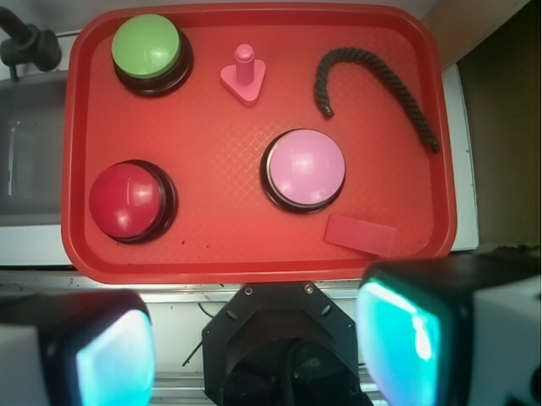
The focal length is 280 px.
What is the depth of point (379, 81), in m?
0.308
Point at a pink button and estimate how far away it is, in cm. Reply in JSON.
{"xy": [305, 167], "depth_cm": 26.8}
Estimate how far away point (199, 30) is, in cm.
31.0
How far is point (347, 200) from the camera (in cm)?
29.7
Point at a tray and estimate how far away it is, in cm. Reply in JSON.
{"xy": [211, 254], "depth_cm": 29.2}
